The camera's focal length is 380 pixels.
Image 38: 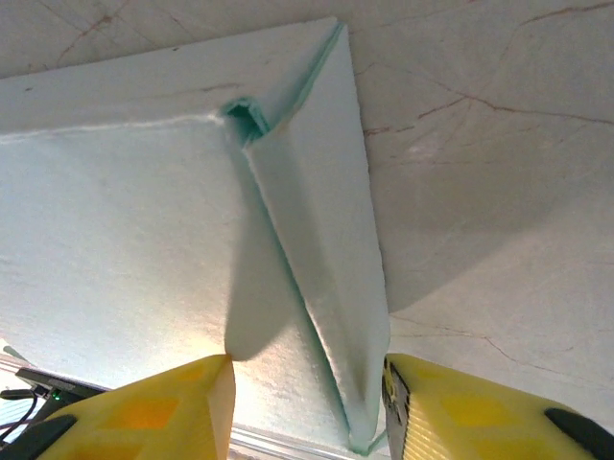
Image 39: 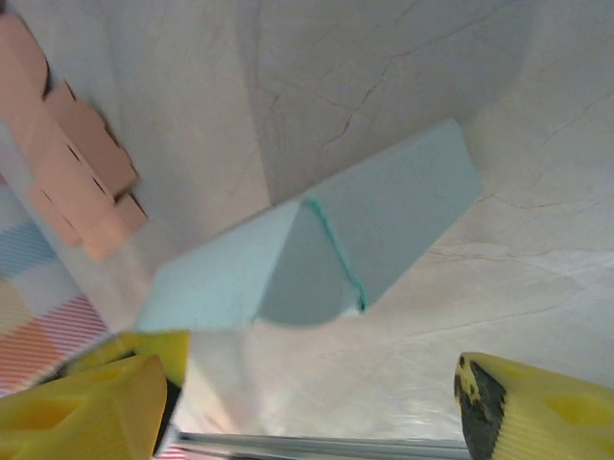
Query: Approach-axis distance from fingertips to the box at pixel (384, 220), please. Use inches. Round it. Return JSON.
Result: {"estimate_in": 2}
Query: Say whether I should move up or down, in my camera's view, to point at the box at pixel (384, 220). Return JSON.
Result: {"estimate": "up"}
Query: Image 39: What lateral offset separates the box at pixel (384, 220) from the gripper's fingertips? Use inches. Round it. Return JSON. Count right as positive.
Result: {"right_in": 1}
